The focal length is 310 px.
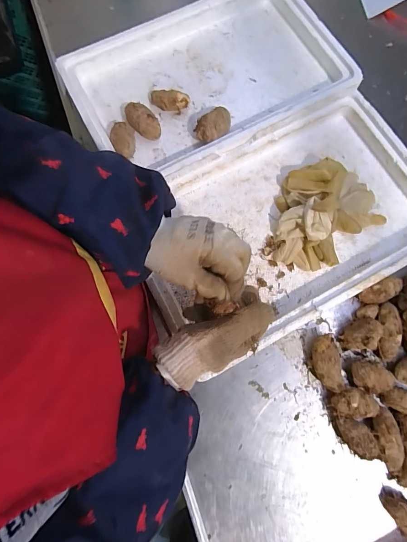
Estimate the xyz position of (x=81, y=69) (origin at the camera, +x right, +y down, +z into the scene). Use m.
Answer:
(-0.218, -0.365, 0.538)

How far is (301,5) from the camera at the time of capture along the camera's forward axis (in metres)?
0.544

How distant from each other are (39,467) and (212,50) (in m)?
0.663

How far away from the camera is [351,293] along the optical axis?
45.0cm

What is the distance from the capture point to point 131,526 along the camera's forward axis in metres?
0.293

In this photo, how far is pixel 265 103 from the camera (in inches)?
21.46

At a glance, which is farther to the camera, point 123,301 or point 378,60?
point 378,60

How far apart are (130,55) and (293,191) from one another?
1.286ft

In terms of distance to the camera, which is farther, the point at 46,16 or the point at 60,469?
the point at 46,16

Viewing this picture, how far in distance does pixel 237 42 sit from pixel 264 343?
0.558 metres

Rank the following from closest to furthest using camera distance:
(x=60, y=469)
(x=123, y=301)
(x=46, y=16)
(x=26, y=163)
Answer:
(x=60, y=469) → (x=26, y=163) → (x=123, y=301) → (x=46, y=16)

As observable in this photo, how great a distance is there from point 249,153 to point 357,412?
0.417 meters

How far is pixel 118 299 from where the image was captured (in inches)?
15.37

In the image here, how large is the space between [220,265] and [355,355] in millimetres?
309

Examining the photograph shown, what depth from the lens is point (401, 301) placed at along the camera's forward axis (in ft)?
1.541

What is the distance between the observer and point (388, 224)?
503 millimetres

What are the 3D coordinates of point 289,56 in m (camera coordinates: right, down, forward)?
(0.164, -0.411, 0.558)

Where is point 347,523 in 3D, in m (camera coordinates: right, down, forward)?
(0.199, 0.342, 0.460)

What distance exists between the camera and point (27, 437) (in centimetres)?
19.8

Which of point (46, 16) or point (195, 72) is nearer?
point (195, 72)

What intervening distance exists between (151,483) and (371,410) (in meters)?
0.314

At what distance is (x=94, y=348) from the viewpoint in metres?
0.247

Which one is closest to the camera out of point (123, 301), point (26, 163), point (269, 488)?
point (26, 163)
